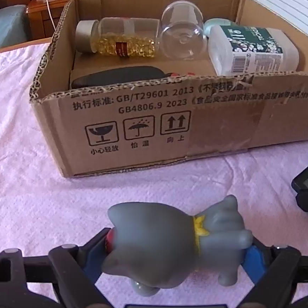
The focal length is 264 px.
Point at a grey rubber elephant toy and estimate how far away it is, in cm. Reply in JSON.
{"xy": [178, 241], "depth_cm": 11.9}
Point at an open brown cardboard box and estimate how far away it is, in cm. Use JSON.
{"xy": [214, 124], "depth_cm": 18.2}
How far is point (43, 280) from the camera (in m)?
0.079
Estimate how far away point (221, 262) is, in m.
0.122
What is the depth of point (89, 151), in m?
0.171
